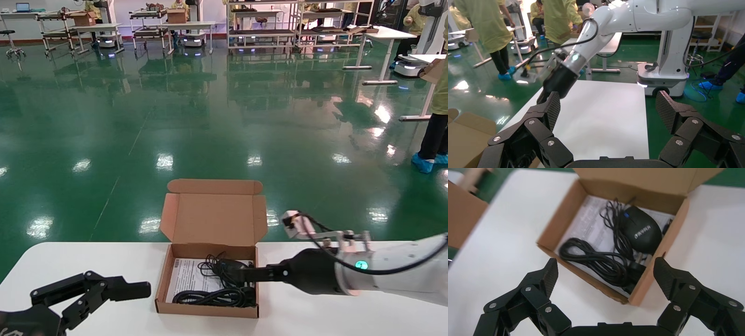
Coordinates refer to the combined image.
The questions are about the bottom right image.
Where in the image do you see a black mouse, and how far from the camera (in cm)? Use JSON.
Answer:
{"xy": [641, 233], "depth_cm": 23.5}

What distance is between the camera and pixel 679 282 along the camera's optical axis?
0.106 meters

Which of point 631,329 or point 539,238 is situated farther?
point 539,238

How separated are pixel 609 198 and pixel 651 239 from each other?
0.476ft

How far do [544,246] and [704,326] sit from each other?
12.27 inches

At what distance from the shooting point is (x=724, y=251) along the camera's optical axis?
21.2 cm

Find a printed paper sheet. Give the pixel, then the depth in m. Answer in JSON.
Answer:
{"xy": [588, 225], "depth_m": 0.335}

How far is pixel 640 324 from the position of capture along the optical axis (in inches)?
9.35

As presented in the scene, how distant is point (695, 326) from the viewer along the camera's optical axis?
20.6 centimetres

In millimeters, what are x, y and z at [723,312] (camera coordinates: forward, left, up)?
(84, -70, -32)

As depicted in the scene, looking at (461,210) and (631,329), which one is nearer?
(631,329)

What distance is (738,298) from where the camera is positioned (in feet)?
0.632

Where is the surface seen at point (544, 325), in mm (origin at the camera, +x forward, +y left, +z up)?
(77, 27, -37)

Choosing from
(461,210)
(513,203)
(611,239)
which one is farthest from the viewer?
(461,210)

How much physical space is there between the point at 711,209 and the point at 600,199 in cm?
20.6

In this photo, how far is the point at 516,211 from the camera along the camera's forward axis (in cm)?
49.1

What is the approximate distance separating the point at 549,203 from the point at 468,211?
113.7 centimetres

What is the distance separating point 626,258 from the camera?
0.865 feet

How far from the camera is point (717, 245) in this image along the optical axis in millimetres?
217
